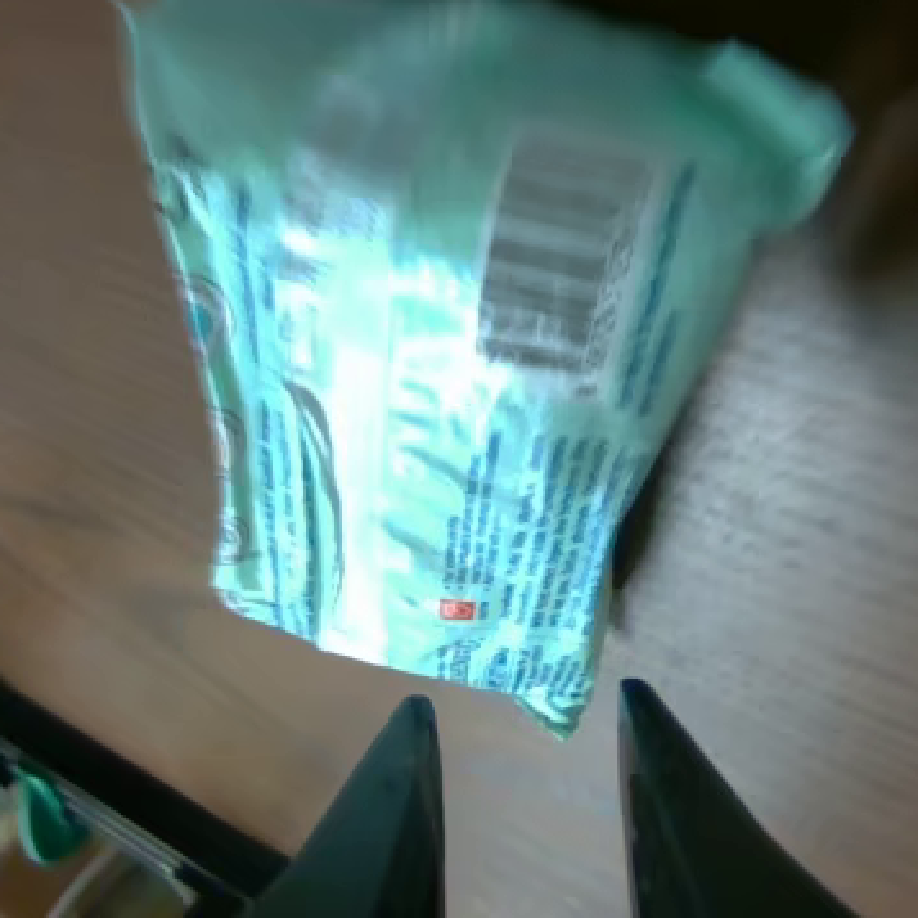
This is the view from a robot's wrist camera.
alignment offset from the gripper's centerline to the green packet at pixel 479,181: 0.2 cm to the left; 6.2 cm up
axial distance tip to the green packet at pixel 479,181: 0.8 cm
